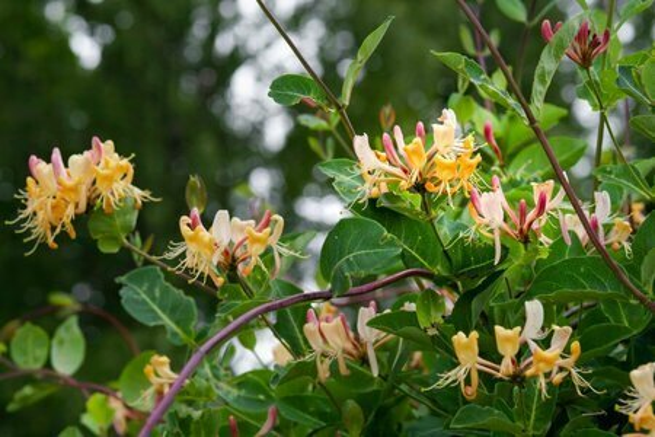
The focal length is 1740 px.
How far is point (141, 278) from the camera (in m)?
0.850
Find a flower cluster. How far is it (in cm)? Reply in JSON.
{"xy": [510, 350], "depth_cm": 67.5}
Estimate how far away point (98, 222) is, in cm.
81.5
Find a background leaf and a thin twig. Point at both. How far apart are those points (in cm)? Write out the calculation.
Background leaf: pixel (550, 63), depth ≈ 69.6 cm
Thin twig: pixel (169, 268), depth ≈ 78.9 cm
Difference in the image plane ≈ 18.2 cm
Depth difference = 78.9 - 69.6 = 9.3 cm
Distance = √(difference in the image plane² + depth difference²) = √(18.2² + 9.3²) = 20.4 cm
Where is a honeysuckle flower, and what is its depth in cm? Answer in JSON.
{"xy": [69, 193], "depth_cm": 78.4}
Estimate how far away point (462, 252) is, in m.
0.718
